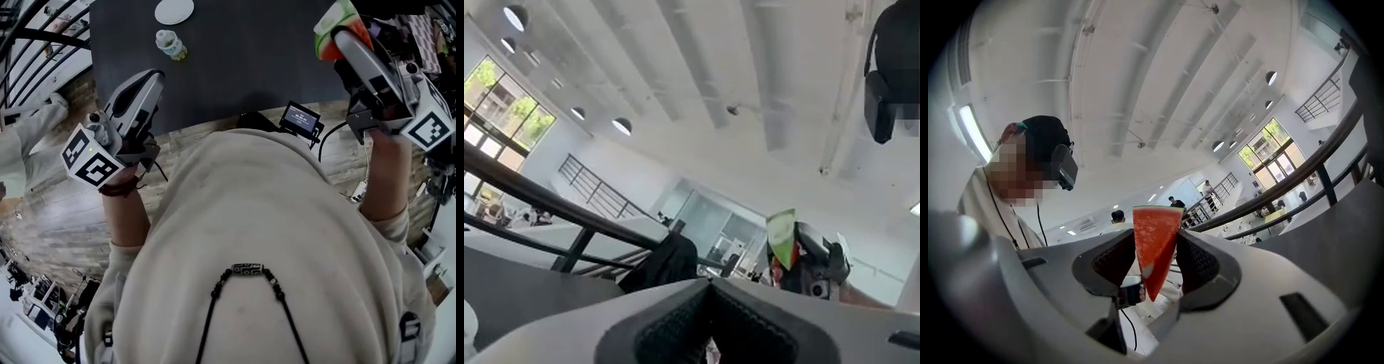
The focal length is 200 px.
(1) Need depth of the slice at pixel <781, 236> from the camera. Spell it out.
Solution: twenty-nine centimetres
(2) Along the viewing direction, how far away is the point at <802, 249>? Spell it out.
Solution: twenty-eight centimetres
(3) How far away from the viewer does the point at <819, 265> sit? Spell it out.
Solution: twenty-eight centimetres
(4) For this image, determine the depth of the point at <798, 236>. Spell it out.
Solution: twenty-eight centimetres
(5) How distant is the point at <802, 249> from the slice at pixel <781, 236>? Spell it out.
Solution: four centimetres
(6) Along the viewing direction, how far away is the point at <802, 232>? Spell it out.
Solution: twenty-seven centimetres
